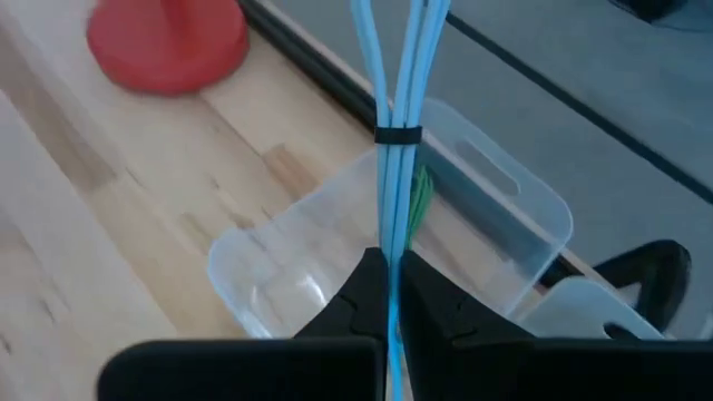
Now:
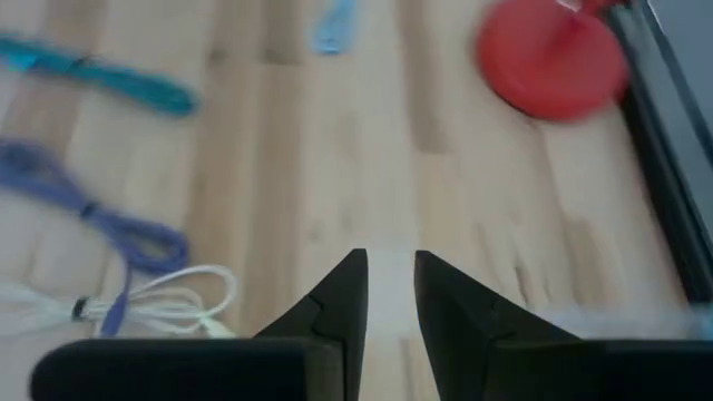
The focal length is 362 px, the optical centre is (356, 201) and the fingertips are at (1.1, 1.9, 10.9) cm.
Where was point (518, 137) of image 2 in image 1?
[187, 116]
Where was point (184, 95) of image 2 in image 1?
out of view
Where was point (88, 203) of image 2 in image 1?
out of view
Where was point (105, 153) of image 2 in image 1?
out of view
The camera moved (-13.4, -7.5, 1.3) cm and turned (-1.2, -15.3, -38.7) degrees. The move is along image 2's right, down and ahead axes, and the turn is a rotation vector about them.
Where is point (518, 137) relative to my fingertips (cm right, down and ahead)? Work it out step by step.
Match in image 1: (187, 116)
Lens distortion: small
Corrected for the turn = (187, 116) rotated by (1.2, 15.3, 38.7) degrees = (372, 61)
Disparity in x = 372 - 518 = -146 px
Pixels from centre = 372 - 356 = 16 px
Depth = (focal length * move right - pixels from centre * move ahead) / disparity = (362 * (-13.4) - 16 * 1.3) / (-146) = (-4850.8 - 20.8) / (-146) = -4871.6 / (-146) = 33.4 cm
Right of the camera = (x - centre x) * depth / focal length = (518 - 356) * 33.4 / 362 = 14.9 cm
Down from the camera = (y - centre y) * depth / focal length = (137 - 201) * 33.4 / 362 = -5.9 cm
Offset = (right, down, depth) - fingertips = (14.9, -5.9, 33.4) - (1.1, 1.9, 10.9) = (13.8, -7.8, 22.5) cm
Between the fingers? no
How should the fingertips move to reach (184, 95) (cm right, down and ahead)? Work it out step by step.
Match in image 1: out of view, so can't triangulate
Depth ~ 28.6 cm
Right of the camera ~ -13.8 cm
Down from the camera ~ -8.5 cm
Offset = (right, down, depth) - fingertips = (-13.8, -8.5, 28.6) - (1.1, 1.9, 10.9) = (-14.9, -10.4, 17.7) cm
Between the fingers? no
